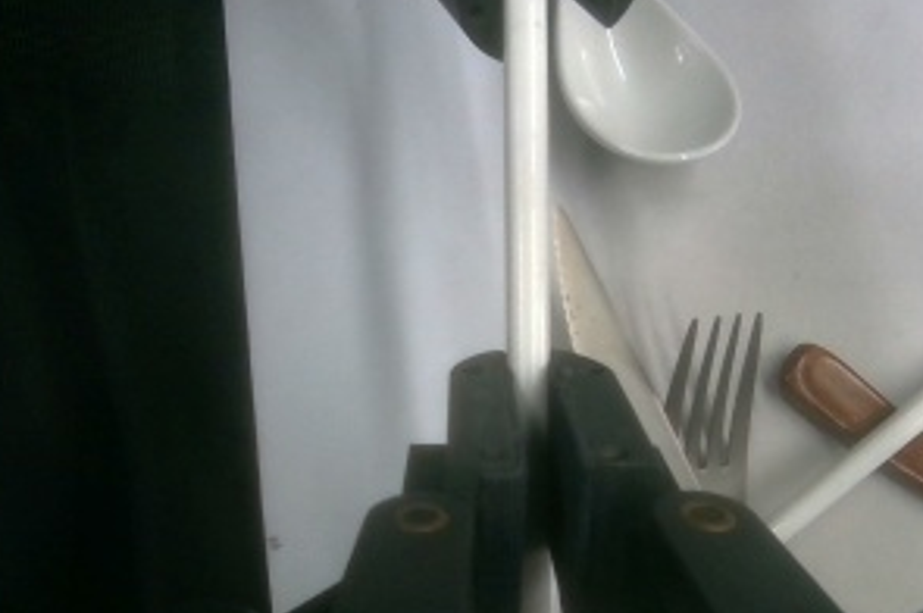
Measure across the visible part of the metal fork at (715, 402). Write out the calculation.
True size ≈ 2.2 cm
Edges: (668, 398), (749, 406)
Apparent size = √((749 - 668)² + (406 - 398)²) = 81 px
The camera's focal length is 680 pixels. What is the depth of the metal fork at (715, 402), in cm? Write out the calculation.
Distance from the camera = focal length × true size / apparent size = 680 × 2.2 / 81 = 18.5 cm
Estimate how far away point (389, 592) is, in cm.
5.6
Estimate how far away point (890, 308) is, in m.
0.183
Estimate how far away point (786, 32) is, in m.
0.194
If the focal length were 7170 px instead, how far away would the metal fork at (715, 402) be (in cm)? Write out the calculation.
Distance from the camera = focal length × true size / apparent size = 7170 × 2.2 / 81 = 194.7 cm
